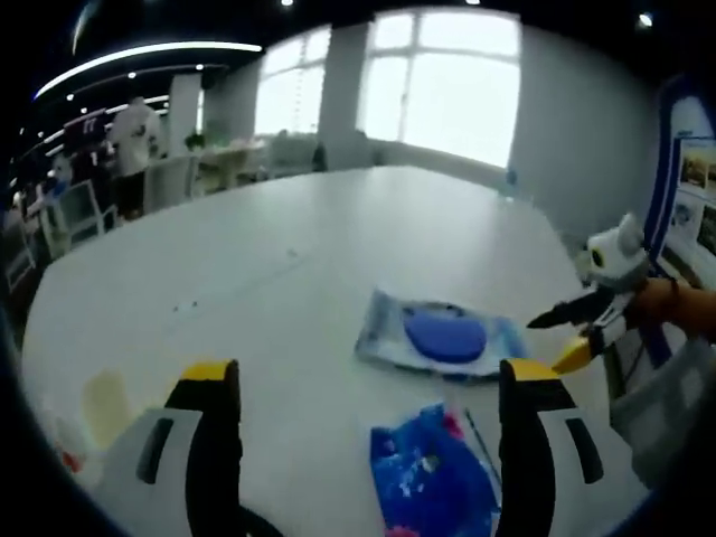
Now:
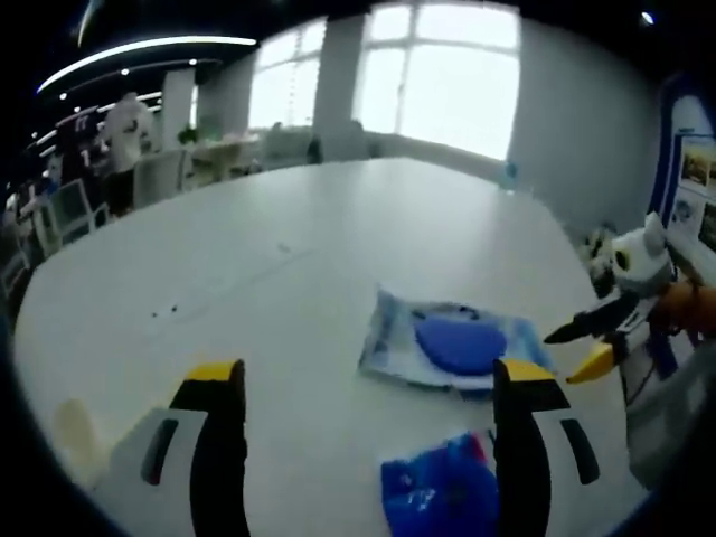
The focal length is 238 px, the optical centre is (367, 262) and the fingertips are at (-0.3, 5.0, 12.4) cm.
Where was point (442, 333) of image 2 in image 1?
[429, 327]
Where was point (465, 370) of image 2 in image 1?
[448, 358]
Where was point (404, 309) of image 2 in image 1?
[396, 306]
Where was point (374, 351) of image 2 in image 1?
[368, 339]
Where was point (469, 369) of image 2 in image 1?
[451, 357]
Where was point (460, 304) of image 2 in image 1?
[447, 303]
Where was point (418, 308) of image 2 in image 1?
[409, 305]
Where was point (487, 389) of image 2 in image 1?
[467, 375]
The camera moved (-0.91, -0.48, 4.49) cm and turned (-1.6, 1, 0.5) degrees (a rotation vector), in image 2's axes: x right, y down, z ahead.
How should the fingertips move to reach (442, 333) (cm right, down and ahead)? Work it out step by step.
Match in image 1: (429, 327)
Lens distortion: too large to triangulate
Depth by eye ≈ 23.8 cm
Right of the camera ≈ 8.0 cm
Down from the camera ≈ 7.7 cm
Offset = (right, down, depth) − fingertips = (8.0, 7.7, 23.8) − (-0.3, 5.0, 12.4) = (8.3, 2.7, 11.4) cm
Between the fingers? no
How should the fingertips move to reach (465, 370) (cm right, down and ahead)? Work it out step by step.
Match in image 1: (448, 358)
Lens distortion: too large to triangulate
Depth by eye ≈ 19.5 cm
Right of the camera ≈ 9.4 cm
Down from the camera ≈ 10.3 cm
Offset = (right, down, depth) − fingertips = (9.4, 10.3, 19.5) − (-0.3, 5.0, 12.4) = (9.7, 5.3, 7.1) cm
Between the fingers? no
